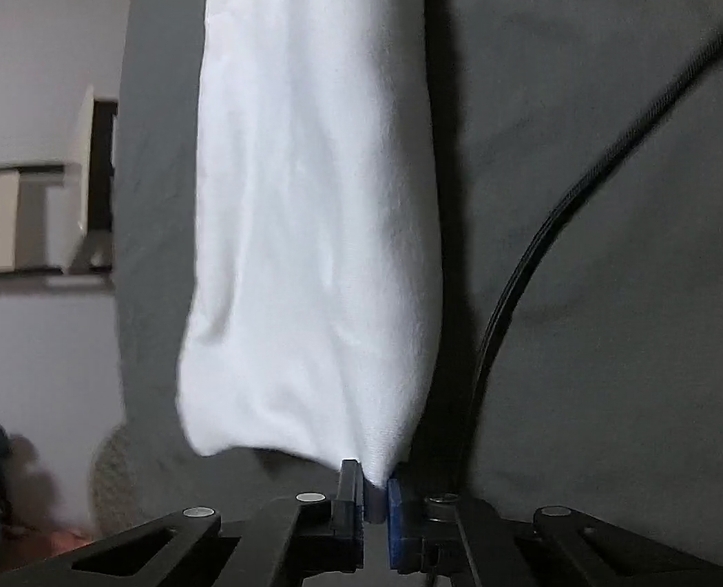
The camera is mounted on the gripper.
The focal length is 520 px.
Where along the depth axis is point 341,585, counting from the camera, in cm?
25.9 centimetres.
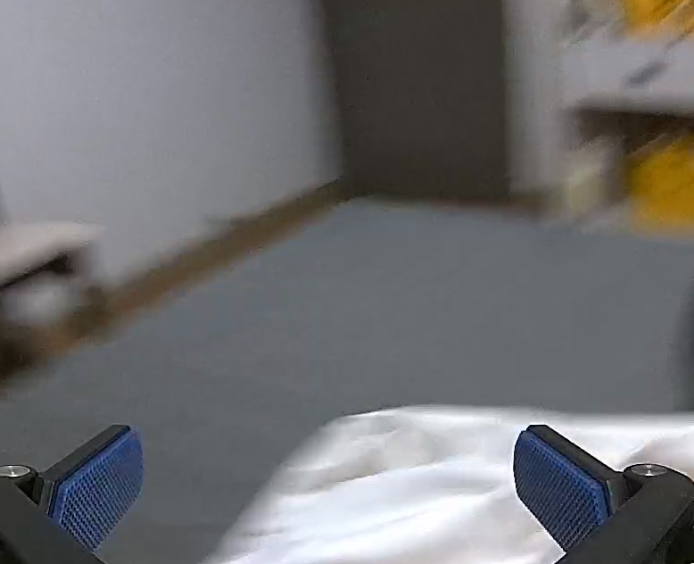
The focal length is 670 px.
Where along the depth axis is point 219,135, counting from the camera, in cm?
255.8 centimetres.
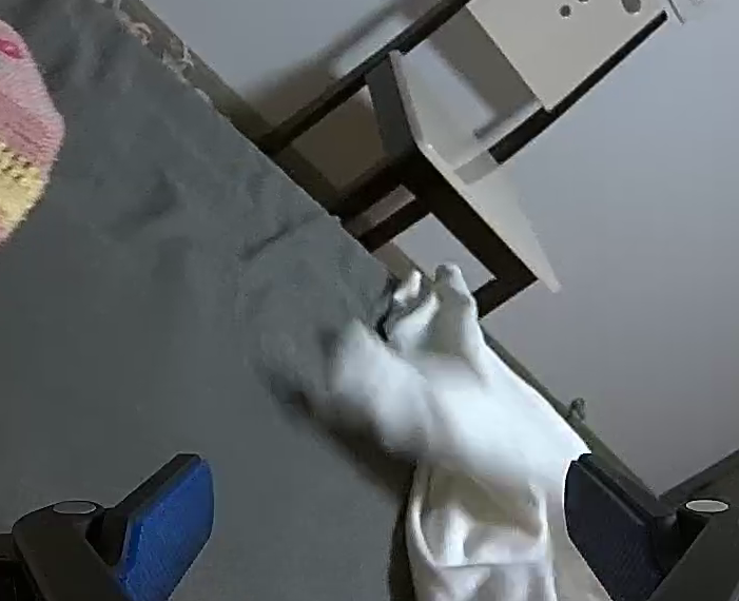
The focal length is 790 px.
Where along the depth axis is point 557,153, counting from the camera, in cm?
183.2 centimetres.
